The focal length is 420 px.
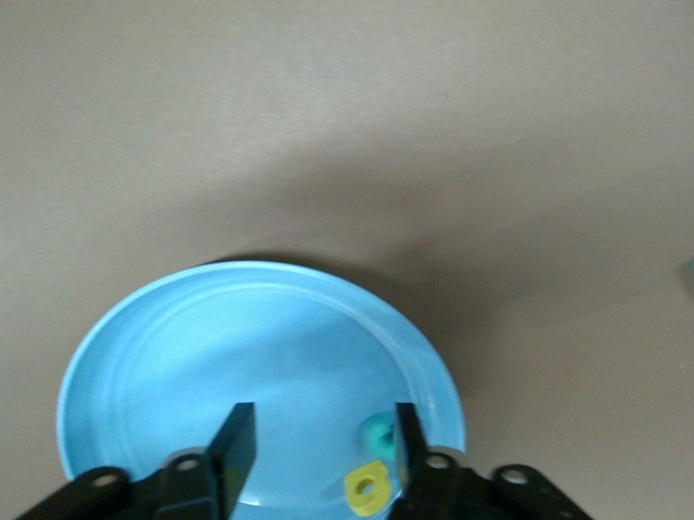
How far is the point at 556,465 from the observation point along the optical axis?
9.40 inches

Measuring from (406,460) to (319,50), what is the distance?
16.3cm

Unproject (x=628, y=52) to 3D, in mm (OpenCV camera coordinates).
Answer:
(122, -93, 183)

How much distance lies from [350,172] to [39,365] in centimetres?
19.1

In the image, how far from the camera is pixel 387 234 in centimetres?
20.3

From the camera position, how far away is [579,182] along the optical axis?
0.649ft

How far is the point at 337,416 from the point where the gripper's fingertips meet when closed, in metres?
0.061

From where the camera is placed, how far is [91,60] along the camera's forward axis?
18.0 centimetres

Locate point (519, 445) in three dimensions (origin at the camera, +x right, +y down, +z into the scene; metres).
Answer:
(0.096, 0.102, 0.235)

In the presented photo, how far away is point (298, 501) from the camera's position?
236mm

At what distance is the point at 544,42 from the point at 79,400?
0.270m

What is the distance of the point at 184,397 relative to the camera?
0.716 ft

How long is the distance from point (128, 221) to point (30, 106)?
0.063 metres

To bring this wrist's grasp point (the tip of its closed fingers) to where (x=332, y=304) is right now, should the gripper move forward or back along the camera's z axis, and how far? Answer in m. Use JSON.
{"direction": "forward", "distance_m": 0.037}

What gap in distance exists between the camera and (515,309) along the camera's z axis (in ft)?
0.702

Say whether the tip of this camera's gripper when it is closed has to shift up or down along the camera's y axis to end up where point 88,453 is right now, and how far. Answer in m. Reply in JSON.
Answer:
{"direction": "down", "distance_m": 0.033}

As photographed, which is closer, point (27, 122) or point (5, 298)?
point (27, 122)

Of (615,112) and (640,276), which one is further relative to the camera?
(640,276)

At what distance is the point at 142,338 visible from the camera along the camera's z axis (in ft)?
0.663

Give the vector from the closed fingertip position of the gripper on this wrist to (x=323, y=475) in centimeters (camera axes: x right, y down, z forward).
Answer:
(-0.5, 5.5, 6.8)

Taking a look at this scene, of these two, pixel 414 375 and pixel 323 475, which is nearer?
pixel 414 375

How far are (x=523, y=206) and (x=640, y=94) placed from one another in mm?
70

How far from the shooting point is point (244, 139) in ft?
0.624

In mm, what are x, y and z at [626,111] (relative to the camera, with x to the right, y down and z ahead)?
(126, -70, 190)

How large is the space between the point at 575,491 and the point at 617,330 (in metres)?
0.102
